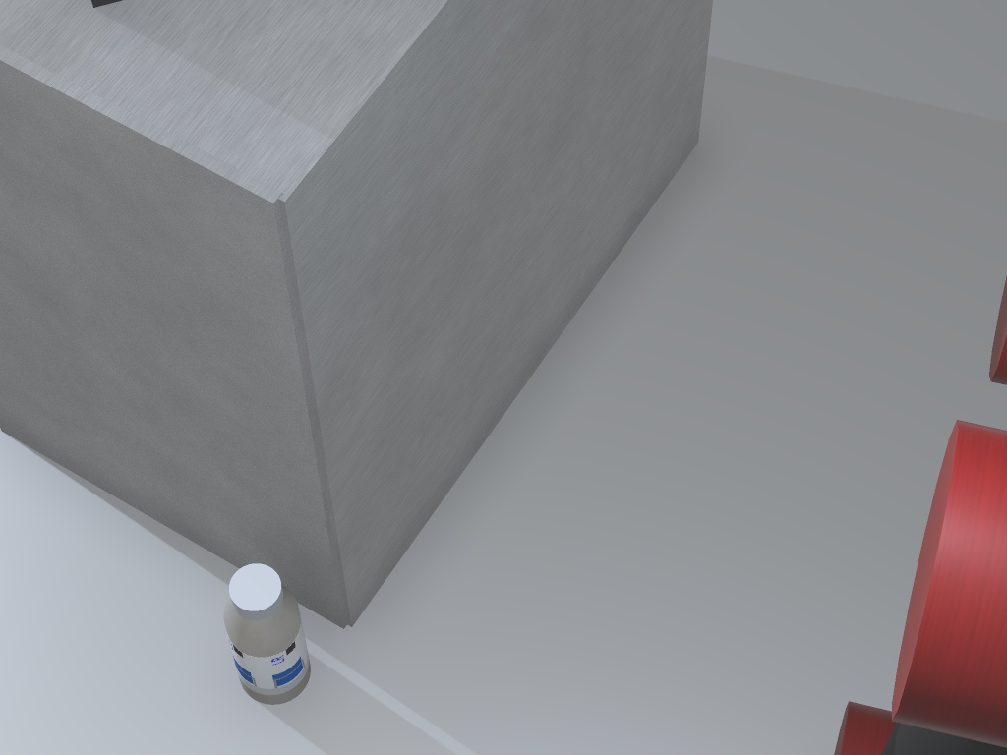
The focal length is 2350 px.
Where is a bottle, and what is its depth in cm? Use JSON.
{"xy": [266, 636], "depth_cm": 135.4}
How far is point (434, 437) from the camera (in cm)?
142.4
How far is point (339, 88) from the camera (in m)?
1.092
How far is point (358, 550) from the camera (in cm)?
139.6
